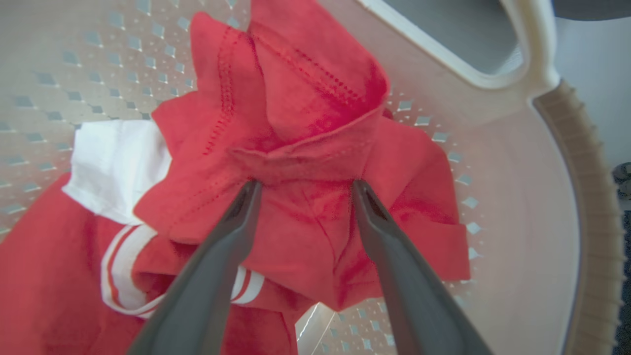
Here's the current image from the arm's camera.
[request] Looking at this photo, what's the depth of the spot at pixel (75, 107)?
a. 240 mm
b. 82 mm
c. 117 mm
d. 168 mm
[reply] c
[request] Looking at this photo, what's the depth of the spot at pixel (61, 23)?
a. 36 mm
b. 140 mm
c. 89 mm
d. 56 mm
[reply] c
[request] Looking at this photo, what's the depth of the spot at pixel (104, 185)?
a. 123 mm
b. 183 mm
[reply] a
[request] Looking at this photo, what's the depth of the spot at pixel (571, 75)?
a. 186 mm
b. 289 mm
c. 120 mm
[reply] b
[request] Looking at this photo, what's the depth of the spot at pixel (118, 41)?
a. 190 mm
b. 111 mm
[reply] b
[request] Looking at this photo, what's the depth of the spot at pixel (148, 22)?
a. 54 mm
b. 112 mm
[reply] b
